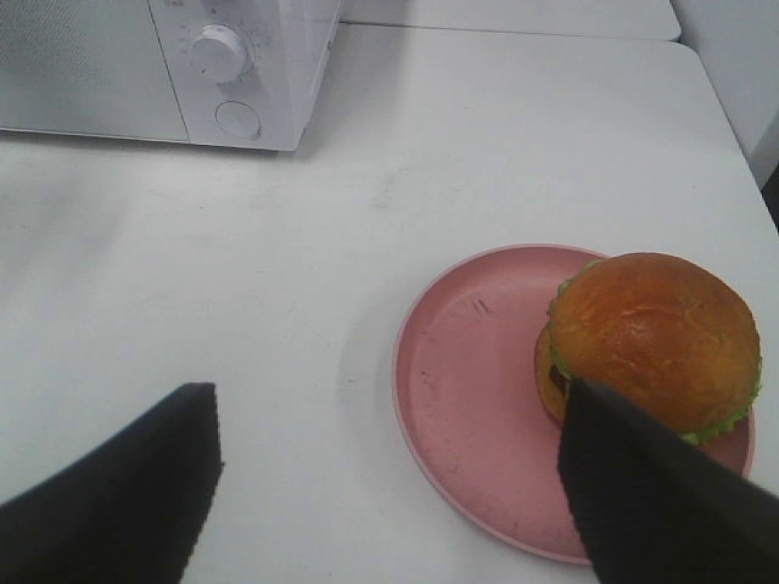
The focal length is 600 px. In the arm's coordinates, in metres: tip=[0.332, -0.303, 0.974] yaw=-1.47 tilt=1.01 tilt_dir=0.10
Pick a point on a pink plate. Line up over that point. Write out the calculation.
Pink plate: pixel (482, 437)
Where the gripper would land: below the image
Error right in the image ~ 0.064 m
Error up in the image ~ 0.091 m
Image right, in the arm's axes = (cos(yaw), sin(yaw)) = (cos(-1.47), sin(-1.47)) = (0.101, -0.995)
Image up, in the arm's axes = (-sin(yaw), cos(yaw)) = (0.995, 0.101)
Move = error right * image right + error up * image up = 0.064 * (0.101, -0.995) + 0.091 * (0.995, 0.101) = (0.097, -0.054) m
Goal = tip + move = (0.332, -0.303) + (0.097, -0.054) = (0.429, -0.357) m
Length of the move = sqrt(0.097**2 + (-0.054)**2) = 0.111 m
Lined up before the move (within 0.02 m)? 0.111 >= 0.02, so no
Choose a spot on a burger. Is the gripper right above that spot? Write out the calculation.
Burger: pixel (648, 325)
Where the gripper would land: below the image
Error right in the image ~ 0.119 m
Error up in the image ~ 0.093 m
Image right, in the arm's axes = (cos(yaw), sin(yaw)) = (cos(-1.47), sin(-1.47)) = (0.101, -0.995)
Image up, in the arm's axes = (-sin(yaw), cos(yaw)) = (0.995, 0.101)
Move = error right * image right + error up * image up = 0.119 * (0.101, -0.995) + 0.093 * (0.995, 0.101) = (0.105, -0.109) m
Goal = tip + move = (0.332, -0.303) + (0.105, -0.109) = (0.437, -0.412) m
Length of the move = sqrt(0.105**2 + (-0.109)**2) = 0.151 m
Lined up (within 0.02 m)? 0.151 >= 0.02, so no
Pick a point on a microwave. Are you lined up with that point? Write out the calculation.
Microwave: pixel (190, 72)
Where the gripper would land: below the image
Error right in the image ~ -0.147 m
Error up in the image ~ 0.360 m
Image right, in the arm's axes = (cos(yaw), sin(yaw)) = (cos(-1.47), sin(-1.47)) = (0.101, -0.995)
Image up, in the arm's axes = (-sin(yaw), cos(yaw)) = (0.995, 0.101)
Move = error right * image right + error up * image up = -0.147 * (0.101, -0.995) + 0.360 * (0.995, 0.101) = (0.343, 0.183) m
Goal = tip + move = (0.332, -0.303) + (0.343, 0.183) = (0.675, -0.120) m
Length of the move = sqrt(0.343**2 + 0.183**2) = 0.389 m
Lined up (within 0.02 m)? 0.389 >= 0.02, so no
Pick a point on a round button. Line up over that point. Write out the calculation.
Round button: pixel (236, 118)
Where the gripper would land: below the image
Error right in the image ~ -0.117 m
Error up in the image ~ 0.355 m
Image right, in the arm's axes = (cos(yaw), sin(yaw)) = (cos(-1.47), sin(-1.47)) = (0.101, -0.995)
Image up, in the arm's axes = (-sin(yaw), cos(yaw)) = (0.995, 0.101)
Move = error right * image right + error up * image up = -0.117 * (0.101, -0.995) + 0.355 * (0.995, 0.101) = (0.341, 0.152) m
Goal = tip + move = (0.332, -0.303) + (0.341, 0.152) = (0.673, -0.151) m
Length of the move = sqrt(0.341**2 + 0.152**2) = 0.373 m
Lined up before the move (within 0.02 m)? 0.373 >= 0.02, so no
